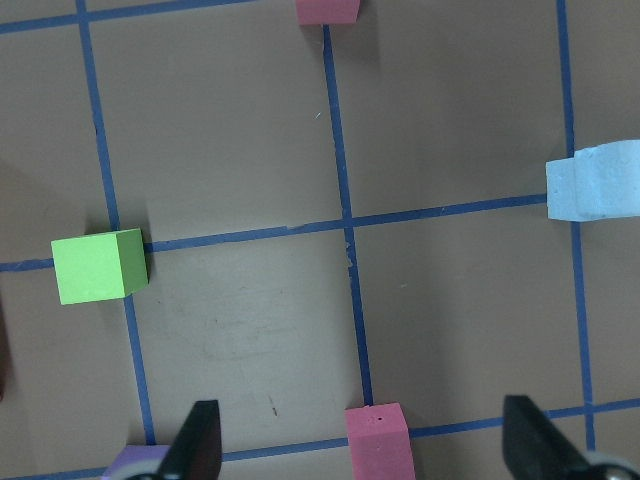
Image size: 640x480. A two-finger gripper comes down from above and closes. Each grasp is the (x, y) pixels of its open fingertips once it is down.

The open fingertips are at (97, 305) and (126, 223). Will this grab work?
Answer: Yes

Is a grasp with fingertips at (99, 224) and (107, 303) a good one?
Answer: Yes

